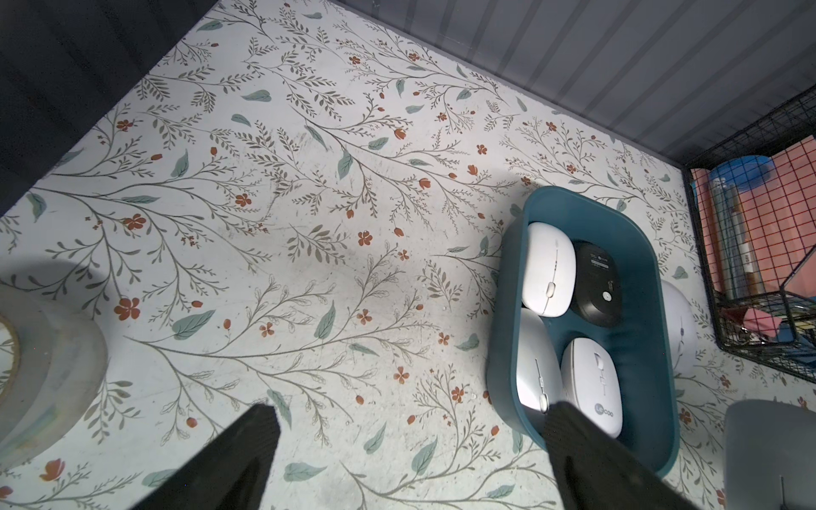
How far in front of the end effector tip, along its axis, is the white mouse seen at column 548, row 285?
A) 20.2 cm
B) 41.8 cm
C) 86.6 cm
A
gripper to the white mouse seen at column 548, row 285: go left or go right?
A) right
B) left
A
